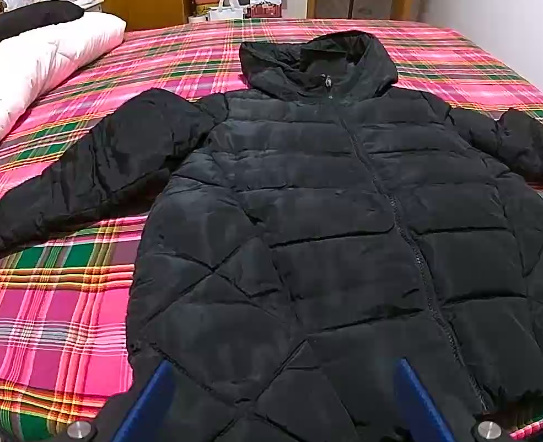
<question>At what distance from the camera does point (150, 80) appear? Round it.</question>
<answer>It's 72 cm away.</answer>
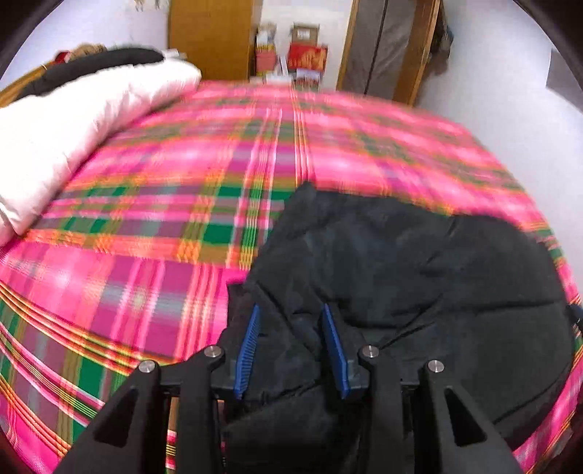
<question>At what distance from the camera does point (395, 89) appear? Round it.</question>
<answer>It's 215 cm away.</answer>
